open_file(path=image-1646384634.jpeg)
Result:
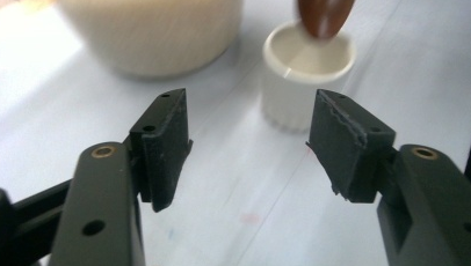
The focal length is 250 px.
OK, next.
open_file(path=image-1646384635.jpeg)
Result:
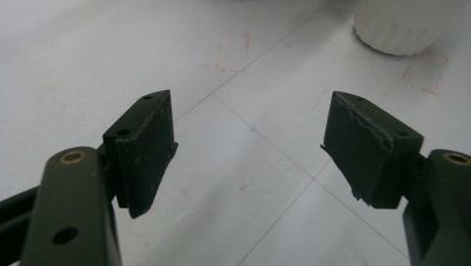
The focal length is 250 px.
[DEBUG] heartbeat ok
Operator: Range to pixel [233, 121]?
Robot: 0.174 metres
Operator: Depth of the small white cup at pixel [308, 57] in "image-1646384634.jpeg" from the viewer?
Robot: 0.213 metres
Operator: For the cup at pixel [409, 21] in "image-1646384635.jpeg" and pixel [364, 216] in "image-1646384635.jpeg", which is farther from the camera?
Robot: The cup at pixel [409, 21] in "image-1646384635.jpeg"
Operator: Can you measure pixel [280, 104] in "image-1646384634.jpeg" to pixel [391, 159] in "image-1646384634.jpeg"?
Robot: 0.122 metres
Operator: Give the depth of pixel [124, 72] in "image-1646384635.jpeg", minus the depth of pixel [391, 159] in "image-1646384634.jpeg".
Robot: 0.115 metres
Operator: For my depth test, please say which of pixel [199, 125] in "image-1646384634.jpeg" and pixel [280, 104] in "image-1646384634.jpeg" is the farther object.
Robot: Pixel [199, 125] in "image-1646384634.jpeg"
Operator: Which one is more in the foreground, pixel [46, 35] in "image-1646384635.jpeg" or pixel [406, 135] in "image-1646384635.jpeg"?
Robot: Pixel [406, 135] in "image-1646384635.jpeg"
